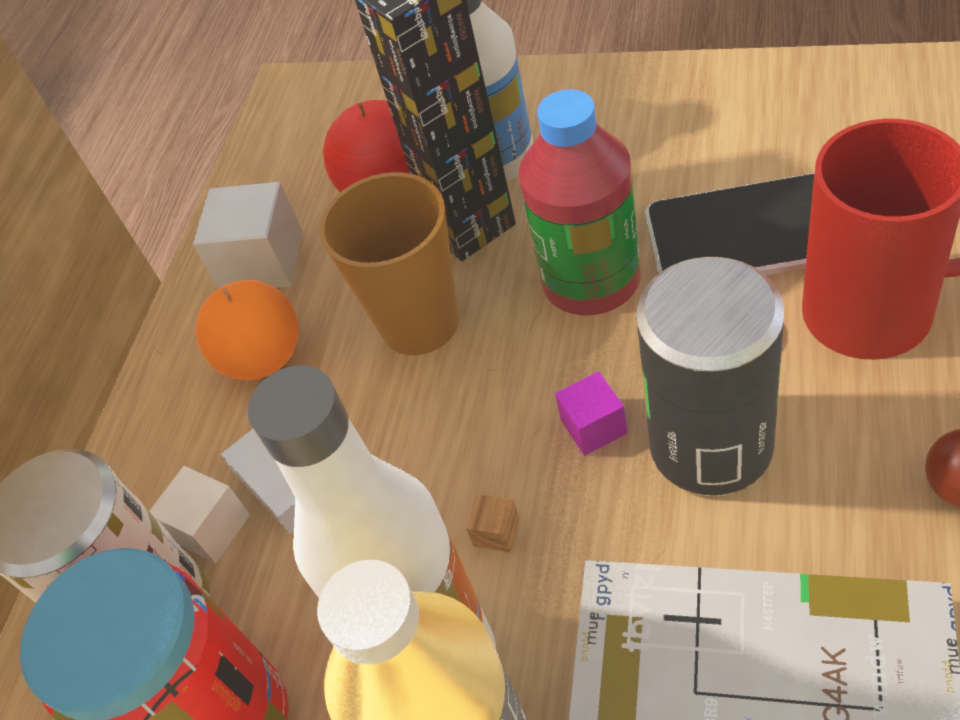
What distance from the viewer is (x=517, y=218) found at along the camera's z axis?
704 mm

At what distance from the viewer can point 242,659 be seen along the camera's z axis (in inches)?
18.69

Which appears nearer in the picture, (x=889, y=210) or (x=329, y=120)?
(x=889, y=210)

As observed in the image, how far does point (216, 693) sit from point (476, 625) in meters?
0.139

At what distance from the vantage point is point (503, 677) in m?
0.392

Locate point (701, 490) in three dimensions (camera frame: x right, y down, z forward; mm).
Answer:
(116, 68, 550)

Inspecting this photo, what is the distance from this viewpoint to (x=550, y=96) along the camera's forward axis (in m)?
0.563

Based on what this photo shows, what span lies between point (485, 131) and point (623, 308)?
0.135 meters

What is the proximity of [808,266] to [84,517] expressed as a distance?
0.392 m

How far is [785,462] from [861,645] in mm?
112

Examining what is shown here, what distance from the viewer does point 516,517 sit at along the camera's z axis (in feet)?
1.850

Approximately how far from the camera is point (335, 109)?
2.651 ft

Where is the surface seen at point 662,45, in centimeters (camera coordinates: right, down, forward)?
(31.4, -54.2, 181.8)

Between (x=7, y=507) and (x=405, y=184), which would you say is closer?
(x=7, y=507)

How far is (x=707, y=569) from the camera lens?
0.515m

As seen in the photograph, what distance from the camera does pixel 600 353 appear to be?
626 millimetres

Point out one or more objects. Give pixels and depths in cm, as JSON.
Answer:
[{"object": "block", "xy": [249, 235], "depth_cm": 66.8}, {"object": "cube", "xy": [200, 513], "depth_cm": 57.0}]

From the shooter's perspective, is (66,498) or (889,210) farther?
(889,210)
